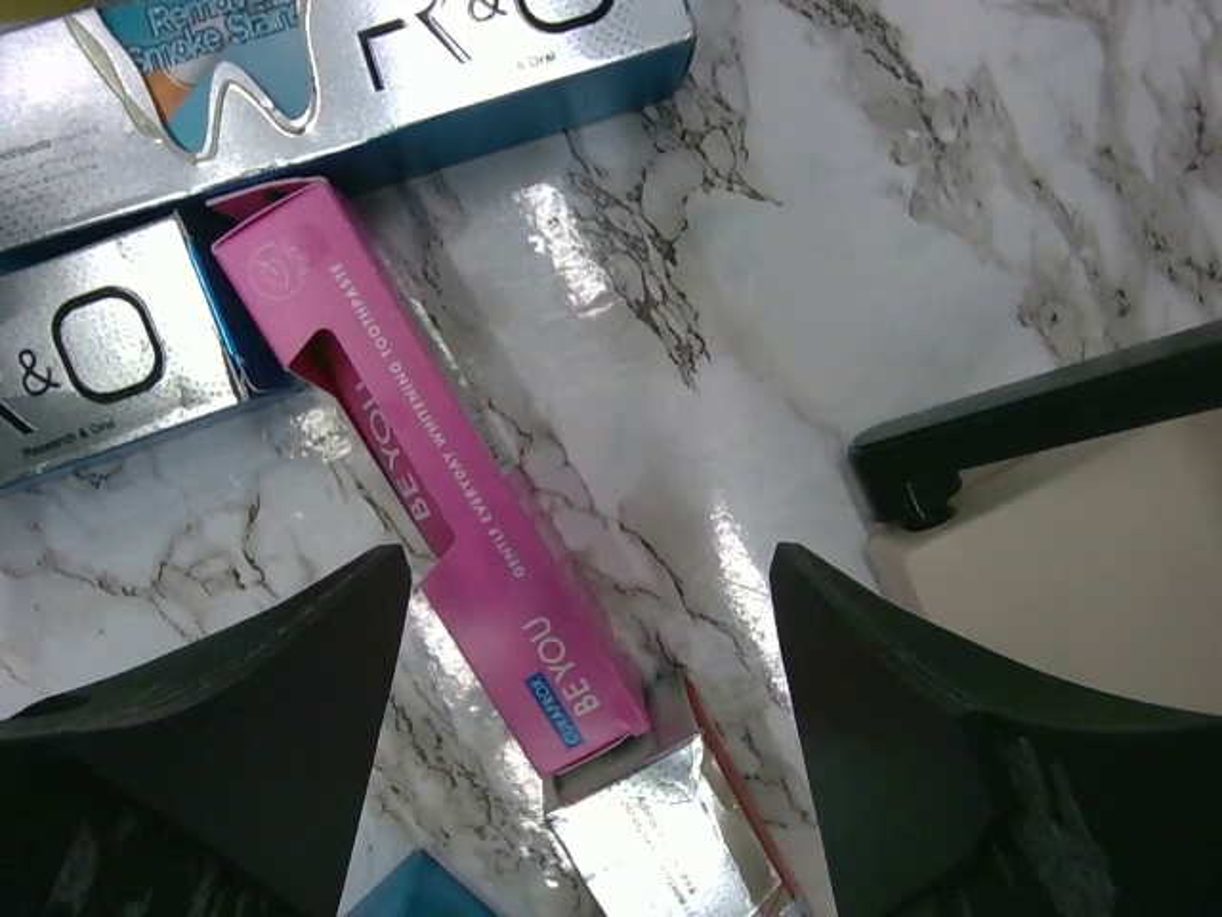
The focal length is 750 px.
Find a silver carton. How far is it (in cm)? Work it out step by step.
Pixel: (652, 820)
Endpoints: (582, 875), (743, 791)
Span in pixels = sqrt((743 - 582)^2 + (875 - 791)^2) = 182 px
True span ≈ 4.7 cm
Distance from the camera = focal length * true span / span in pixels = 750 * 4.7 / 182 = 19.4 cm
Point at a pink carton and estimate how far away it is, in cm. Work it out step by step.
Pixel: (524, 616)
Endpoints: (256, 187), (607, 747)
Span in pixels = sqrt((607 - 256)^2 + (747 - 187)^2) = 661 px
True span ≈ 16.3 cm
Distance from the camera = focal length * true span / span in pixels = 750 * 16.3 / 661 = 18.5 cm
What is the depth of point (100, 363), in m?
0.176
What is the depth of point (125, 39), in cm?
17.1
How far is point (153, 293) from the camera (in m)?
0.175
